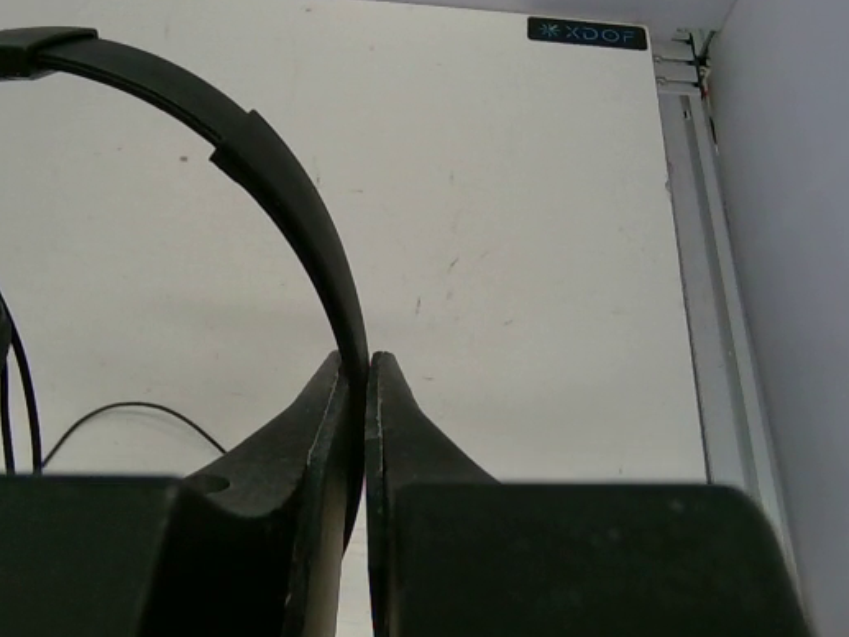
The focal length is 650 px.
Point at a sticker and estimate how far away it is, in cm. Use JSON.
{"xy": [587, 35], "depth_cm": 59.7}
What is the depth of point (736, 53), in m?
0.565
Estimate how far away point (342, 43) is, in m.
0.588
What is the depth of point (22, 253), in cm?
47.4
